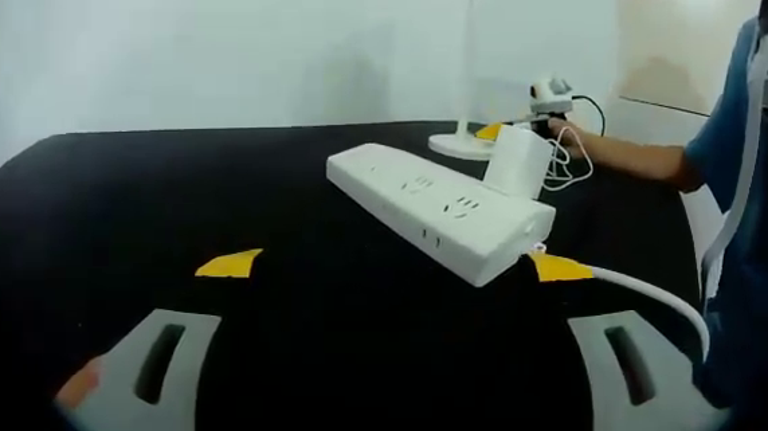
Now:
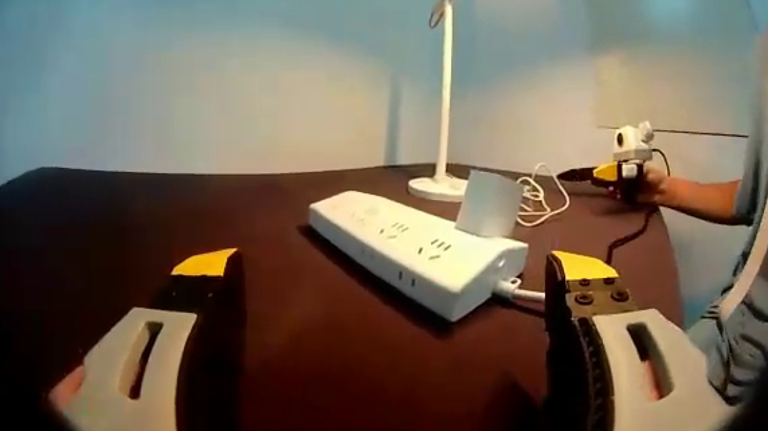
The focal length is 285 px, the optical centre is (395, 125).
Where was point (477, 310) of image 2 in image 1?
[503, 275]
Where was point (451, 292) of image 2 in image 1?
[478, 255]
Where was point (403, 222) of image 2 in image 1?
[427, 176]
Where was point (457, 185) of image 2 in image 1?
[479, 145]
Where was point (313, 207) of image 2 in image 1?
[331, 160]
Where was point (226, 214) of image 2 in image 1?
[240, 168]
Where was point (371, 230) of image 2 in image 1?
[392, 184]
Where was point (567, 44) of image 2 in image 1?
[593, 8]
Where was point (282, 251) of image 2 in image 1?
[298, 207]
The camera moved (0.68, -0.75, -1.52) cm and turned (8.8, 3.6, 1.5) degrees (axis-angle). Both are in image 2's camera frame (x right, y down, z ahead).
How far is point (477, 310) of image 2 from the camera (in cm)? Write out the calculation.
Same point in image 1: (503, 275)
Lens distortion: too large to triangulate
Estimated depth ≈ 15.7 cm
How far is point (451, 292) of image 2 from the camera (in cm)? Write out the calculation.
Same point in image 1: (478, 255)
Lens distortion: too large to triangulate
Estimated depth ≈ 14.7 cm
